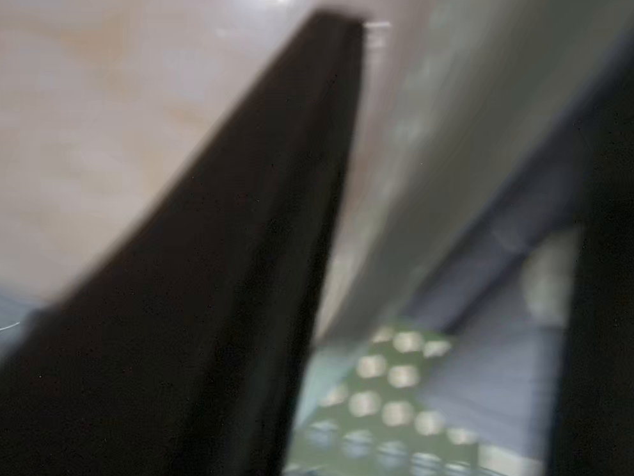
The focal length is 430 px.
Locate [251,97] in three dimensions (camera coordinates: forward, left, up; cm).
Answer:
(7.0, 1.0, 2.1)

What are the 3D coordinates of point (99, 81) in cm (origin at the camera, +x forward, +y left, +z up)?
(13.9, 6.7, 4.6)

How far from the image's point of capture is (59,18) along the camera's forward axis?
0.136 meters

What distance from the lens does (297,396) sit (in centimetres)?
7.7

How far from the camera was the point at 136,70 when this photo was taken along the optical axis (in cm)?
13.6

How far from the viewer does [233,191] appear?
0.201 ft

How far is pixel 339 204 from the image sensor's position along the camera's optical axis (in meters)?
0.084

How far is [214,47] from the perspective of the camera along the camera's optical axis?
0.129 m

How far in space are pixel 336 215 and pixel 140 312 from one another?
40 mm

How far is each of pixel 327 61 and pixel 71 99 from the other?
4.14 inches

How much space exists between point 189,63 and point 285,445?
0.105 metres

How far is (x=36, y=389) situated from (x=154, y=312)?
13 millimetres

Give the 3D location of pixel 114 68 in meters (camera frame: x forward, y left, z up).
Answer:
(0.137, 0.061, 0.049)

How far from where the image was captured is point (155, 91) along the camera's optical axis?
5.40 inches

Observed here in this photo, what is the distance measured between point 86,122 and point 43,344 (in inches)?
4.56

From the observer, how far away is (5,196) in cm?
17.1

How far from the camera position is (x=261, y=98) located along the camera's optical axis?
0.228 ft
